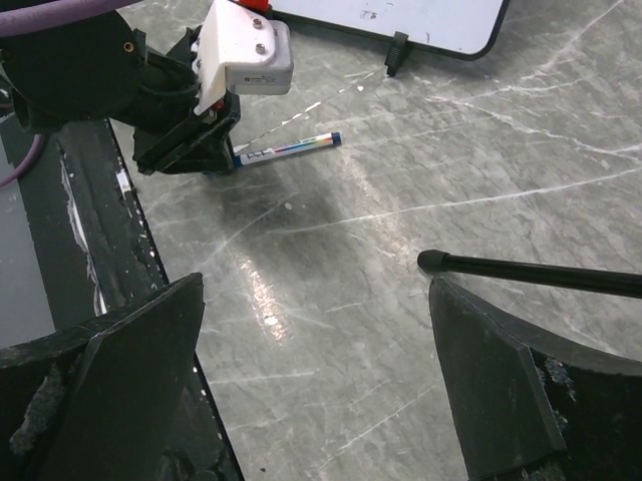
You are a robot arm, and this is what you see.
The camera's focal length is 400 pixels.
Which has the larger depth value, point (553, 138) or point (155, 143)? point (553, 138)
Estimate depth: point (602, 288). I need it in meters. 0.214m
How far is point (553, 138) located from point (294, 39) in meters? 0.284m
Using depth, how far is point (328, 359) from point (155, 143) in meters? 0.215m
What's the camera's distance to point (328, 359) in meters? 0.324m
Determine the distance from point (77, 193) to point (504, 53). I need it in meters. 0.462m
